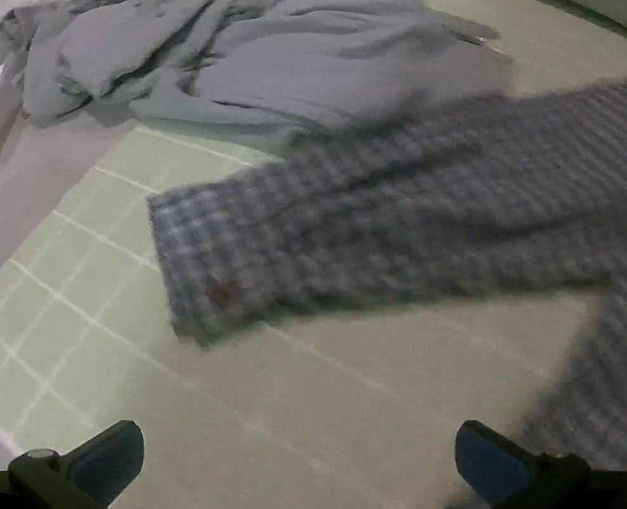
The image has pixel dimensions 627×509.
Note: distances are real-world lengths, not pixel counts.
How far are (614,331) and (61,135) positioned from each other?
42.8 centimetres

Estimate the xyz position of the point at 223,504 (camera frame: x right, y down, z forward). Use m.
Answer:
(-0.040, 0.110, 0.188)

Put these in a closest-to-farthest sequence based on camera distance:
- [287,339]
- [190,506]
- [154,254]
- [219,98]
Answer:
1. [190,506]
2. [287,339]
3. [154,254]
4. [219,98]

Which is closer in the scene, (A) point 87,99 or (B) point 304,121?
(B) point 304,121

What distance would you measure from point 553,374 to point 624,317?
0.06 meters

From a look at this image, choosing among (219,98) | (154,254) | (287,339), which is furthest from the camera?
(219,98)

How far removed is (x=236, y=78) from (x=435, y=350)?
250 millimetres

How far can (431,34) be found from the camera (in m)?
0.37

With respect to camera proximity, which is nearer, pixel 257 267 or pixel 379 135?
pixel 257 267

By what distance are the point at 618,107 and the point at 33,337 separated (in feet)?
1.53

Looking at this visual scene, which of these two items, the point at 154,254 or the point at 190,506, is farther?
the point at 154,254

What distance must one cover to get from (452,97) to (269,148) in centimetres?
14.0

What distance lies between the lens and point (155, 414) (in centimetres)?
21.5

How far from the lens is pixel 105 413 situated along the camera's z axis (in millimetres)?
217

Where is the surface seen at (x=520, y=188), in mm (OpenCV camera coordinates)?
(129, -44, 278)

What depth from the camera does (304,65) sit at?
0.35 m

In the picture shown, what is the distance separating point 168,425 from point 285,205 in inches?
5.36

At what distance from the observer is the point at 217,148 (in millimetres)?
323

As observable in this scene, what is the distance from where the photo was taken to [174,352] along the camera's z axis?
9.21 inches

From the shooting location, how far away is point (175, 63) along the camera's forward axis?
35.5 centimetres

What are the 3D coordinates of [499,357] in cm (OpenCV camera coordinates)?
(9.1, 4.8, 21.7)

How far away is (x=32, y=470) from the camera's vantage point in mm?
78

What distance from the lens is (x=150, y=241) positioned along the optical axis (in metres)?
0.28
